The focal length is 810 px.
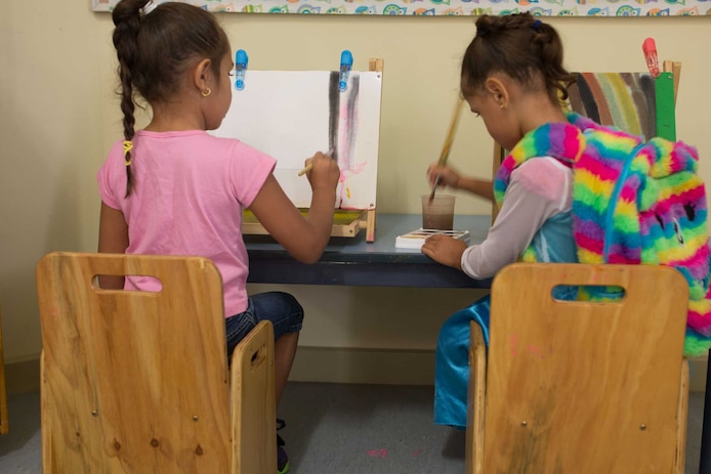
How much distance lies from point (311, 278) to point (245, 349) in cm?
31

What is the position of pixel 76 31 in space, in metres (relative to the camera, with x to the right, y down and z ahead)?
(-0.85, -0.63, 2.52)

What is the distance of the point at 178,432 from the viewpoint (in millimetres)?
1592

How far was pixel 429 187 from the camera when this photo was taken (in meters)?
2.55

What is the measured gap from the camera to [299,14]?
248 cm

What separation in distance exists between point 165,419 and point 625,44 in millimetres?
1730

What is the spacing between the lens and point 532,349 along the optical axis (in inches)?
57.9

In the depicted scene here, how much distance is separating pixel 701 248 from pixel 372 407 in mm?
1223

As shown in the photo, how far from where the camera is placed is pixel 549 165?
154cm

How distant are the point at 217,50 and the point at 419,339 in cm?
135

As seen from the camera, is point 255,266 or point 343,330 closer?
point 255,266

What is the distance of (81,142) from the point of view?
2573 millimetres

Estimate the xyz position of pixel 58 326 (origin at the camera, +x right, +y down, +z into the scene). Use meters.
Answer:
(-0.56, 0.17, 1.55)

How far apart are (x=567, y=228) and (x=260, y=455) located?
81cm

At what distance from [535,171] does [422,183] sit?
1.03 metres

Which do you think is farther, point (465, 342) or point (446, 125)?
point (446, 125)

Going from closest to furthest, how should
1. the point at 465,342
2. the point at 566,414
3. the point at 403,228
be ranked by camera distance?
the point at 566,414 < the point at 465,342 < the point at 403,228

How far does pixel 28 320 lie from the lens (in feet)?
8.43

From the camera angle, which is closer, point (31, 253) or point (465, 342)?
point (465, 342)

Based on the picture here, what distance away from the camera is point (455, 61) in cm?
248

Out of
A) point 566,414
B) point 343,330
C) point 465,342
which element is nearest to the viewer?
point 566,414

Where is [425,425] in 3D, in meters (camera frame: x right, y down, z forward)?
(0.20, 0.55, 2.34)

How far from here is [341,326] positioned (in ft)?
8.82
